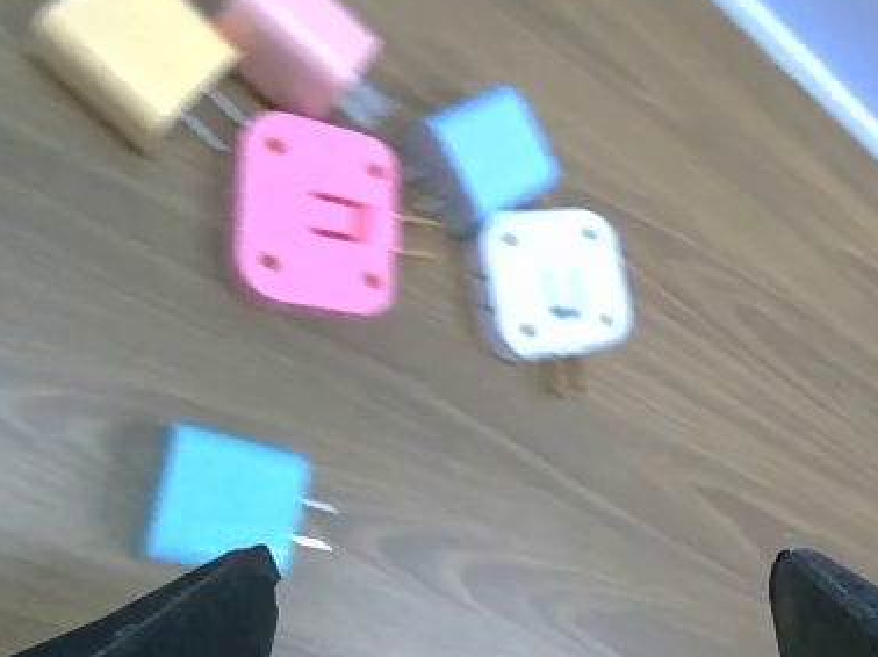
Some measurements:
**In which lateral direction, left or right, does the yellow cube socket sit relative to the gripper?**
left

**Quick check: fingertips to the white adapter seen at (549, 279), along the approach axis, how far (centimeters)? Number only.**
20.2

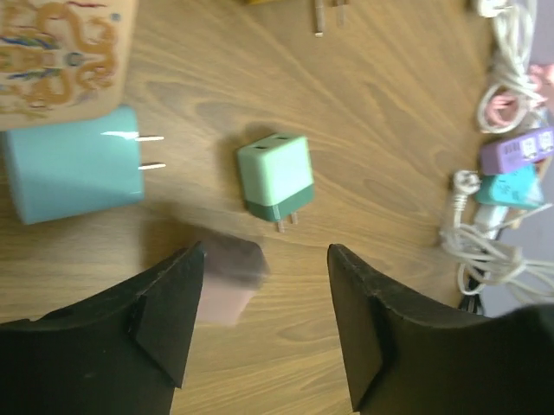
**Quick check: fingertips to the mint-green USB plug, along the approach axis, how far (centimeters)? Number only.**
6.2

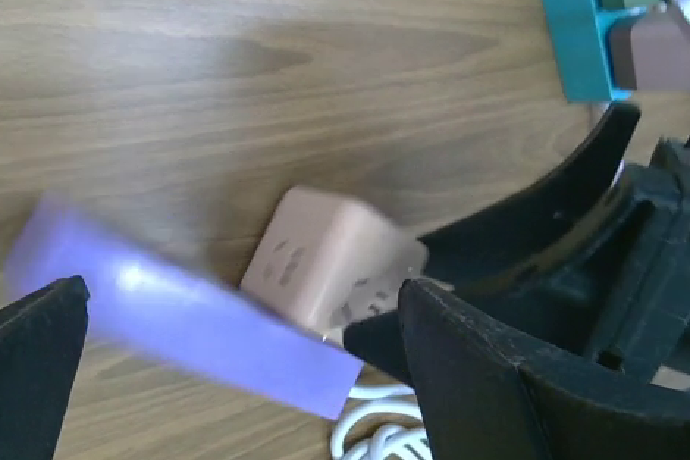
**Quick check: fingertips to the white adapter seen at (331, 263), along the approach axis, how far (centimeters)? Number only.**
5.5

